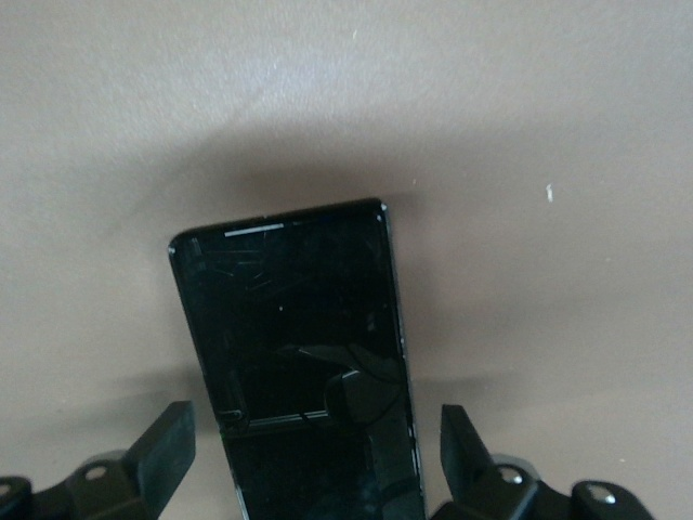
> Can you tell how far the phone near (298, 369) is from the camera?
0.137 m
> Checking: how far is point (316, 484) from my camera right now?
0.151 m
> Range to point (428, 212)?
0.141 m
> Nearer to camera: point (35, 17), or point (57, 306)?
point (35, 17)
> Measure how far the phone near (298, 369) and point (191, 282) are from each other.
0.044 m
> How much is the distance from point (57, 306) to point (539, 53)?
0.180 m
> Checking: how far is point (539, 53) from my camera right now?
0.129 m
